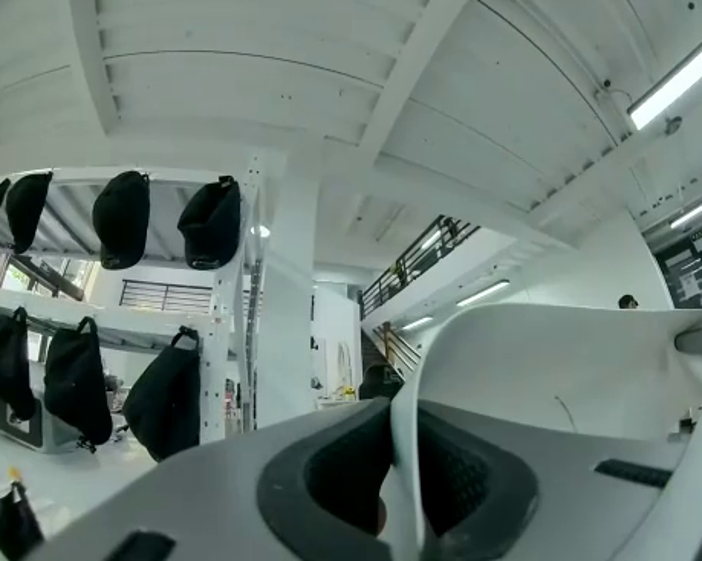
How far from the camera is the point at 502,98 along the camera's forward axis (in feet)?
3.599

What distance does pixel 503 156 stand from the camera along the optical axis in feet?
4.991

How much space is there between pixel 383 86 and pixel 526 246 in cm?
290.1

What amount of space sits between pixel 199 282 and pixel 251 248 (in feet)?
19.909

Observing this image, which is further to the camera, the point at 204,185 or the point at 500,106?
the point at 500,106

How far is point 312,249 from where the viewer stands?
1.142 m

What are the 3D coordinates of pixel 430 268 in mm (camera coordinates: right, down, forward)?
(1358, -218, 3804)

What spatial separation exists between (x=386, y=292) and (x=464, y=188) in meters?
4.005

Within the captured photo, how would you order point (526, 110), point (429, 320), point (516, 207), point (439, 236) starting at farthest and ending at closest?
point (429, 320), point (439, 236), point (516, 207), point (526, 110)

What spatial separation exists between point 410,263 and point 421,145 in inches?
134.00

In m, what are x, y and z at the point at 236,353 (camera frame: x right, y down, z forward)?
(-0.413, 0.256, 0.775)

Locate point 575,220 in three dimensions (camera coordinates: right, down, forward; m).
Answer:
(2.843, -0.815, 2.119)

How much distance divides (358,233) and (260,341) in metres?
6.057

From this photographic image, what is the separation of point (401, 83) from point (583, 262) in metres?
3.245

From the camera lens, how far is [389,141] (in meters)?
1.529

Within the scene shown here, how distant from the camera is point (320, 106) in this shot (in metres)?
1.294

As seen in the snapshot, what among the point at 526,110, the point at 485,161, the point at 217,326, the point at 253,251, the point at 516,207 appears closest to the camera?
the point at 217,326

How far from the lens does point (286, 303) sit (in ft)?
3.247

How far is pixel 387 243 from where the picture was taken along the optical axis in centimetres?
687.6

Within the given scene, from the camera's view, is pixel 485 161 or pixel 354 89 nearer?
pixel 354 89

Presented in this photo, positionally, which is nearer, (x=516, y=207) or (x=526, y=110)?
(x=526, y=110)

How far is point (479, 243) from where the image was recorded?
279.0 centimetres

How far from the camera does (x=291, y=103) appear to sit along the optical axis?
4.161 ft
